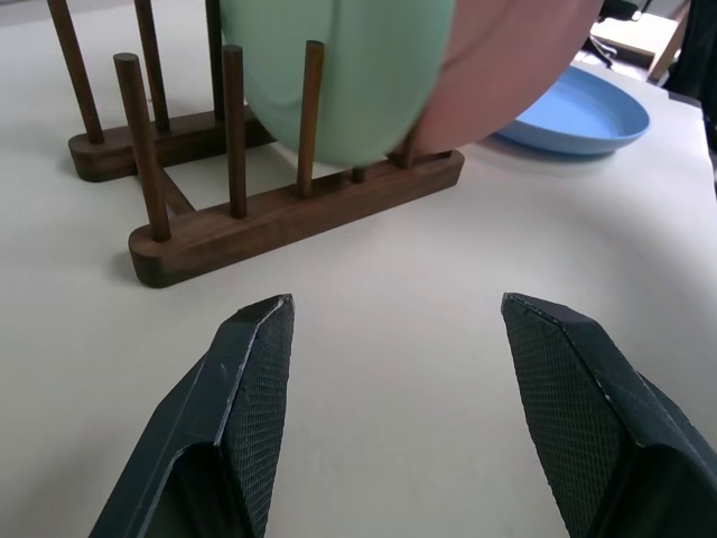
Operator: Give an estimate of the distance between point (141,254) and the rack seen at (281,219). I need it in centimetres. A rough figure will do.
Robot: 7 cm
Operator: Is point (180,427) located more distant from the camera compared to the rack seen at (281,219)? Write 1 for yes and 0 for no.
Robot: 0
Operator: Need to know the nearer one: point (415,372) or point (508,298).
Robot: point (508,298)
